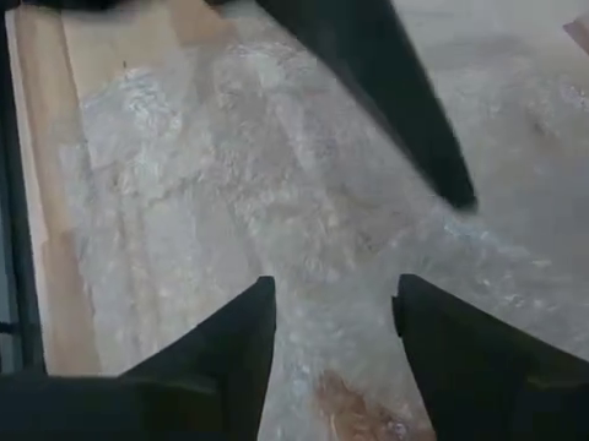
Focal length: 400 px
Tell me: the point at [88, 256] or the wrap at [333, 245], which is nearer the camera? wrap at [333, 245]
Tell me: the point at [376, 358] or the point at [279, 151], which is nearer the camera? point at [376, 358]
Tell me: the point at [261, 110] or the point at [572, 333], which is nearer the camera? point at [572, 333]
